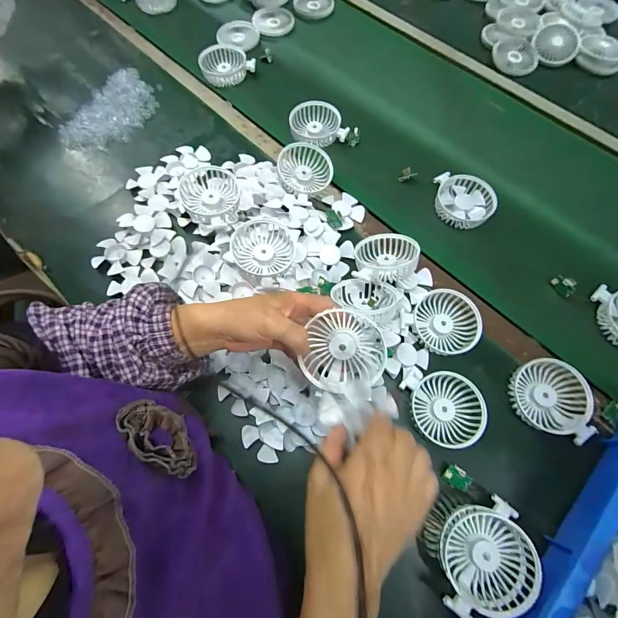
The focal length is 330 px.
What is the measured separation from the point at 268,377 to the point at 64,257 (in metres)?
0.378

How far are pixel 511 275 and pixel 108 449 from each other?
0.596 metres

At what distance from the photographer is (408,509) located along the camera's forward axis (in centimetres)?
23.6

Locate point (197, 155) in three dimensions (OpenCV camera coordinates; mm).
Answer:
(-195, -269, 585)

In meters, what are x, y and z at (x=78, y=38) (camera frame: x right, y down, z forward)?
(-0.502, -0.591, 0.726)

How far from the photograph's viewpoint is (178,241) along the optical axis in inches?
20.43

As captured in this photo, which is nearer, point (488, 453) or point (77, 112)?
point (488, 453)

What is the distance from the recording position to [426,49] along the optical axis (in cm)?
72.4

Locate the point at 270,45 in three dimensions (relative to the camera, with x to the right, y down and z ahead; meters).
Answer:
(-0.085, -0.584, 0.736)

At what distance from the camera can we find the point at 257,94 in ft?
2.259

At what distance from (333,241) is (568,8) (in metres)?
0.808

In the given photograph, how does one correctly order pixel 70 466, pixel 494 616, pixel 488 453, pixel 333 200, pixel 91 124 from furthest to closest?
1. pixel 91 124
2. pixel 333 200
3. pixel 488 453
4. pixel 494 616
5. pixel 70 466

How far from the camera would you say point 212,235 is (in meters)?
0.510

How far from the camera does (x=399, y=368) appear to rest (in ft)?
1.448

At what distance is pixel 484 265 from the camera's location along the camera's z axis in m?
0.571

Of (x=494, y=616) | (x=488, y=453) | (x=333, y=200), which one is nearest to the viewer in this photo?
(x=494, y=616)

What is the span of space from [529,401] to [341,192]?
1.353 ft

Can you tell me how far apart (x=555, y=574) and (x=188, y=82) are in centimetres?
95.0

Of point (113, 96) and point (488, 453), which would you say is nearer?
point (488, 453)

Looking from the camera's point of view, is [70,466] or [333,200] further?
[333,200]

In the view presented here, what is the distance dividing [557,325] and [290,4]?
0.889 metres

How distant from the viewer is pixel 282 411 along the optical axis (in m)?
0.418

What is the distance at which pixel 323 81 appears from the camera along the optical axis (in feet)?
2.295
